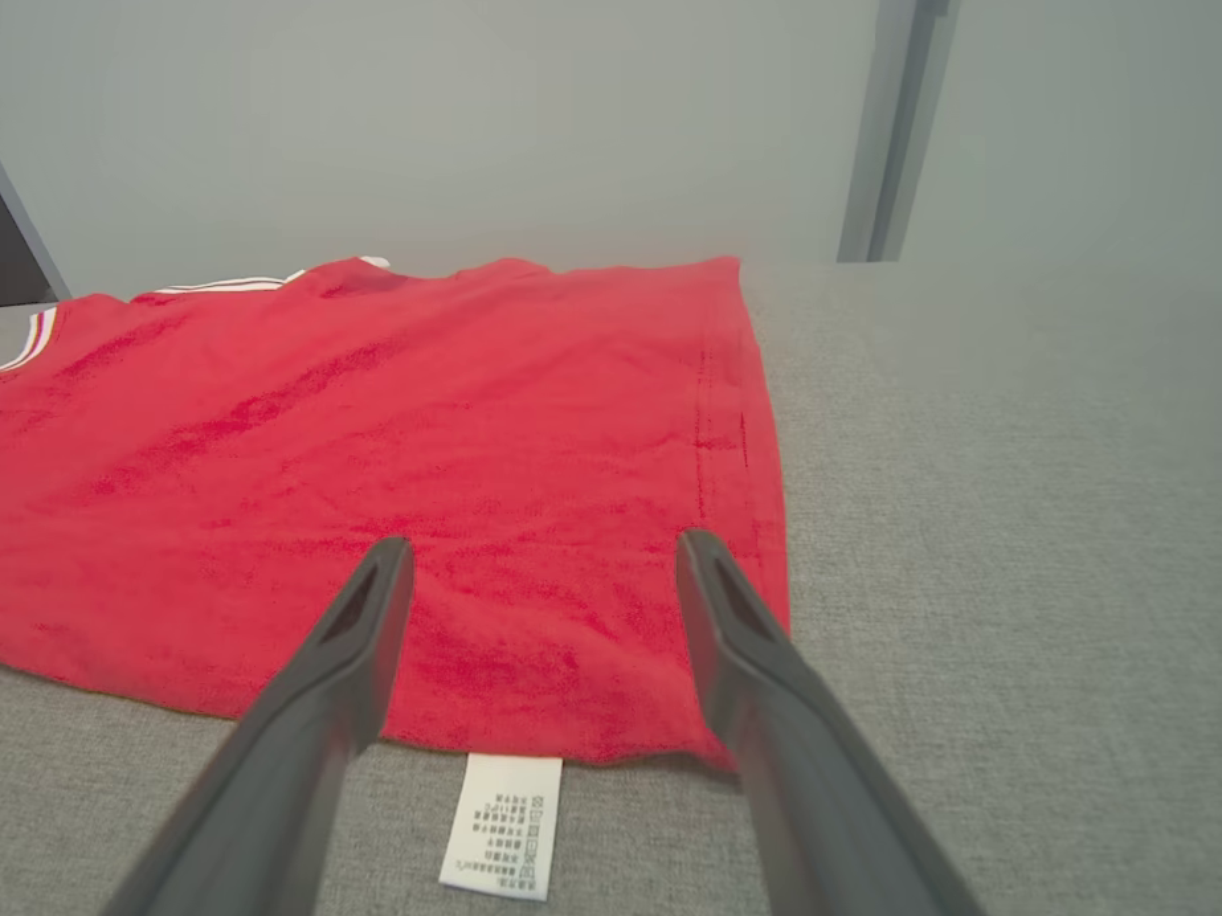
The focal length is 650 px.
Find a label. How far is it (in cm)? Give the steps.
Position in the image: (498, 827)
Edges: (453, 818), (554, 831)
Size in the image = √((554 - 453)² + (831 - 818)²) = 102 px
Real size ≈ 2.4 cm
Distance = focal length × real size / size in the image = 650 × 2.4 / 102 = 15.3 cm
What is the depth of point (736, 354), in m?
0.291
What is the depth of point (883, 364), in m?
0.289
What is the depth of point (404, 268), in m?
0.759
